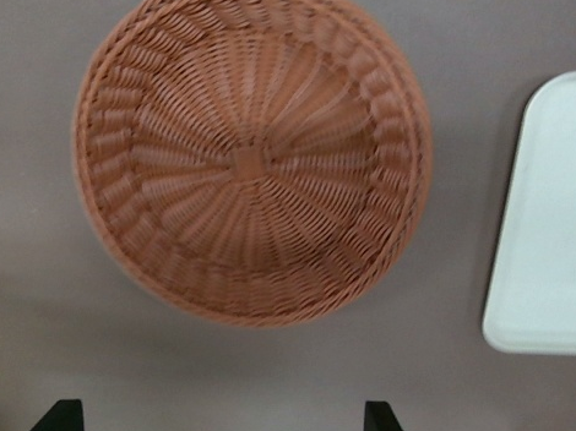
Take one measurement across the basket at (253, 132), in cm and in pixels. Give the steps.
Real size ~ 28.4 cm
Edge pixels: (75, 148), (430, 148)
Size in pixels = 430 - 75 = 355 px
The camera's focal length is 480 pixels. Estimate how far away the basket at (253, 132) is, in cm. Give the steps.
Depth = focal length * real size / size in pixels = 480 * 28.4 / 355 = 38.4 cm
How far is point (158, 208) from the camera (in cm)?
45.2
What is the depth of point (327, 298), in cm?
43.1
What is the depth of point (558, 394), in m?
0.51
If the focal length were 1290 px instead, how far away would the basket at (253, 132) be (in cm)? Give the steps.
Depth = focal length * real size / size in pixels = 1290 * 28.4 / 355 = 103.2 cm
